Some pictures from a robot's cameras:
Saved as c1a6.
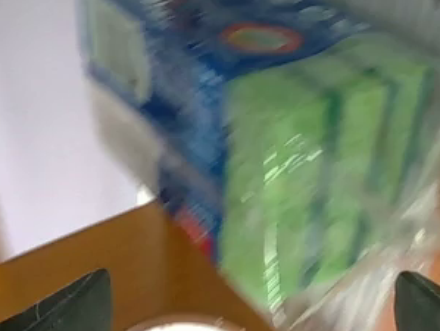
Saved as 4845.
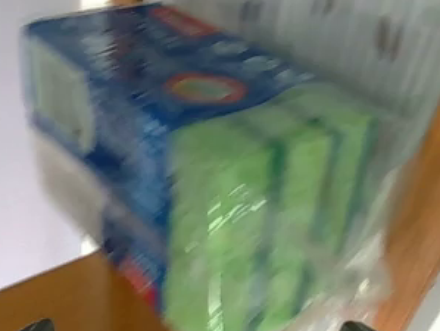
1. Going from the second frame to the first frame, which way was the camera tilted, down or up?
down
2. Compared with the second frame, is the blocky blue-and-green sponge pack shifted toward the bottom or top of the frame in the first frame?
top
